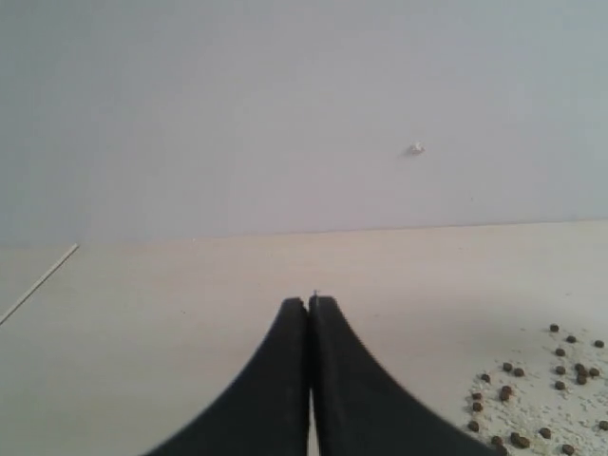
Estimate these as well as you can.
- Depth estimate for the spot at pixel [118, 370], please. (in cm) No need to be exact. Answer in JSON.
- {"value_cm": 45}
- Could you estimate how far the spot at pixel [548, 408] is from the camera (cm)? No need to be exact. Answer in JSON.
- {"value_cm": 37}
- I'd like to know the distance between the spot at pixel [104, 174] and the spot at pixel [588, 400]. (in cm) No need to be exact. Answer in JSON.
- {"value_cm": 63}
- Work out how far the spot at pixel [104, 174] is from the camera's viewpoint. (in cm) No need to be exact. Answer in JSON.
- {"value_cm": 68}
- how far between the spot at pixel [118, 370] and the spot at pixel [522, 103]
(in cm) No need to be exact. Answer in JSON.
- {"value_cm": 58}
- Which object lies further away from the lens, the spot at pixel [373, 440] or the spot at pixel [32, 302]? Answer in JSON.
- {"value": "spot at pixel [32, 302]"}
- Determine whether the spot at pixel [522, 103] or the spot at pixel [588, 400] is closer to the camera. Answer in JSON.
- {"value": "spot at pixel [588, 400]"}
- How far from the spot at pixel [548, 408] is the spot at pixel [32, 302] (cm)? No need to be exact. Answer in JSON.
- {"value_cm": 57}
